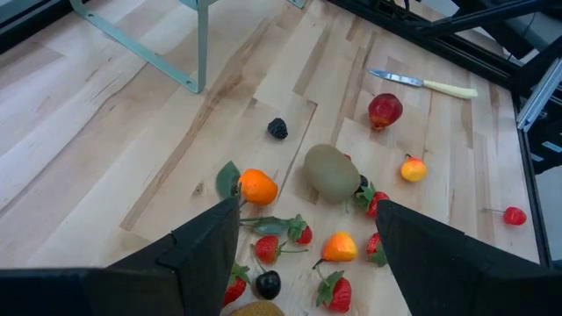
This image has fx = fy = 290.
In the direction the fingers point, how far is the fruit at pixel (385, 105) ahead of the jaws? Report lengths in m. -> 0.310
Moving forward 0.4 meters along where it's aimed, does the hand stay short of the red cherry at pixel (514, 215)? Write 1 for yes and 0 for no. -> 0
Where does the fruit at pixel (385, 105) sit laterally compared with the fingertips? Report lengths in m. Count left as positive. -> -0.133
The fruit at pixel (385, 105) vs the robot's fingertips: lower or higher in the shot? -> higher
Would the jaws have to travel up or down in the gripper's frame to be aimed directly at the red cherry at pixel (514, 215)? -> down
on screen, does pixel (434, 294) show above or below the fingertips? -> below
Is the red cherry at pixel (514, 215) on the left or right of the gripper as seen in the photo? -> right
